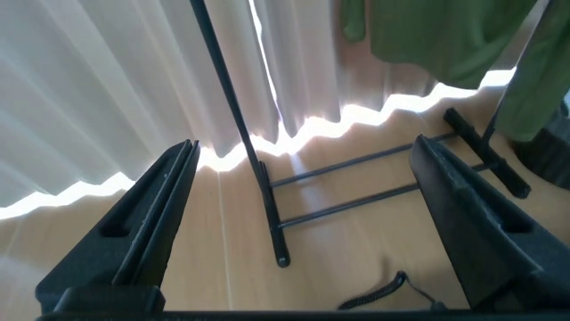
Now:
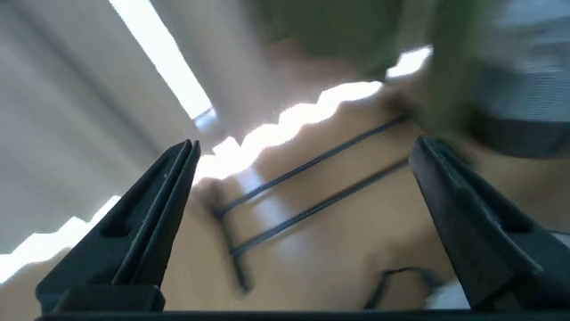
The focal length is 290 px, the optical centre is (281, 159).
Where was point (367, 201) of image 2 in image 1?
[409, 204]
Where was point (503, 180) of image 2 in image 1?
[550, 212]
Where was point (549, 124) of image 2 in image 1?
out of view
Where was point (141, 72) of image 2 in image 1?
[233, 42]
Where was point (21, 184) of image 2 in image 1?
[105, 121]
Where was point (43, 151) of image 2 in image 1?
[131, 95]
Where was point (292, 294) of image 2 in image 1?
[325, 274]
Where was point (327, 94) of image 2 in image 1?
[385, 99]
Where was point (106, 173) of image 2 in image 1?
[174, 128]
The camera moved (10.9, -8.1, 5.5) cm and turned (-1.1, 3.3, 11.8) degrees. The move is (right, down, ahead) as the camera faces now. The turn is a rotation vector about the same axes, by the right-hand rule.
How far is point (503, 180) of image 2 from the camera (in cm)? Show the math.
Same point in image 1: (550, 212)
Lens distortion: small
Corrected for the turn = (550, 212) rotated by (1.1, -3.3, -11.8) degrees = (524, 152)
Disparity in y = 152 - 180 = -28 px
Pixels from centre = 152 - 159 = -7 px
Depth = (focal length * move down - pixels from centre * move ahead) / disparity = (290 * (-8.1) - (-7) * 5.5) / (-28) = (-2349 - (-38.5)) / (-28) = -2310.5 / (-28) = 82.5 cm
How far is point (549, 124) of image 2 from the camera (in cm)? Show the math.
Same point in image 1: out of view, so can't triangulate
Estimated depth: about 68.2 cm
